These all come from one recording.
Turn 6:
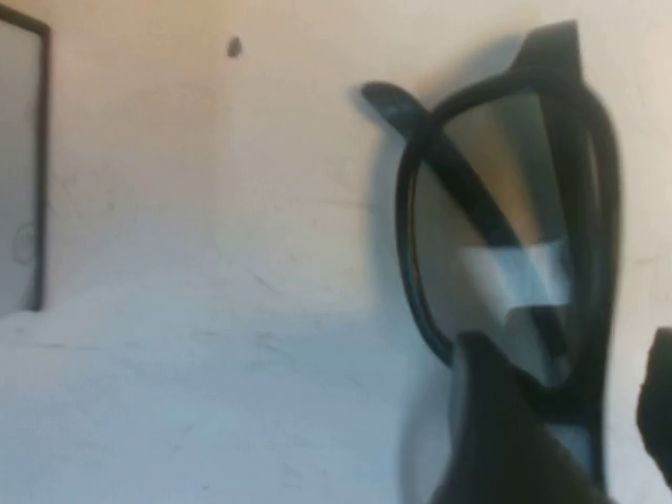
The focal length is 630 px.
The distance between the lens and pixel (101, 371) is 16 centimetres.
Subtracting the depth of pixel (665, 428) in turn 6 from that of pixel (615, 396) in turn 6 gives 4 centimetres.
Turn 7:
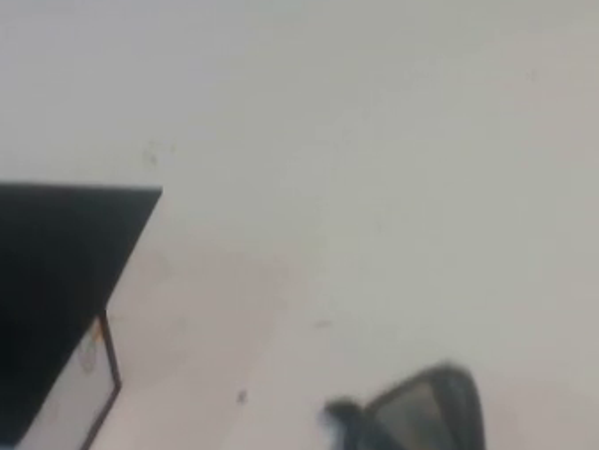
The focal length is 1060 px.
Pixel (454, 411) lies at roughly 33 centimetres from the camera.
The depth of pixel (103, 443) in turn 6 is 17 centimetres.
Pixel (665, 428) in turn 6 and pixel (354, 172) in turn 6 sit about 8 centimetres from each other.
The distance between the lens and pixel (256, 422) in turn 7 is 35 centimetres.
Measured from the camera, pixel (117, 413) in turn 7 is 36 centimetres away.
